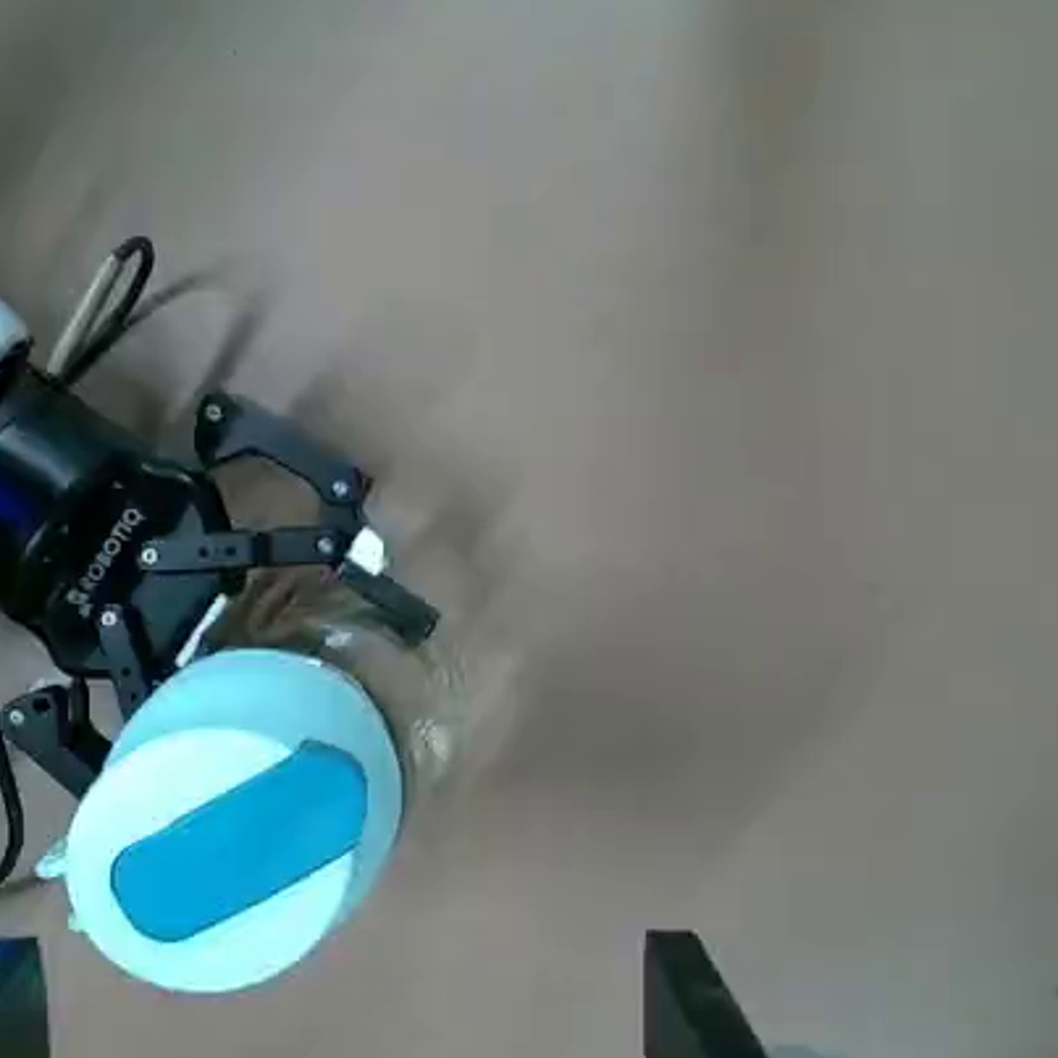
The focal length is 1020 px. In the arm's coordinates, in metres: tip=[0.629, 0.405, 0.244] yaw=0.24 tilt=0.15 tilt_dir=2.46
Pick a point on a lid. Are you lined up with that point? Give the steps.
Lid: at (237, 820)
Spot straight below the gripper: (401, 831)
Error right in the picture ≈ -0.028 m
Error up in the picture ≈ 0.010 m
Picture right, in the arm's axes = (cos(yaw), sin(yaw)) = (cos(0.24), sin(0.24)) = (0.971, 0.238)
Picture up, in the arm's axes = (-sin(yaw), cos(yaw)) = (-0.238, 0.971)
Move = error right × picture right + error up × picture up = -0.028 × (0.971, 0.238) + 0.010 × (-0.238, 0.971) = (-0.030, 0.003) m
Goal = tip + move = (0.629, 0.405) + (-0.030, 0.003) = (0.599, 0.408) m
Distance to move = √((-0.030)² + 0.003²) = 0.030 m
Lined up (within 0.02 m)? 0.030 ≥ 0.02, so no
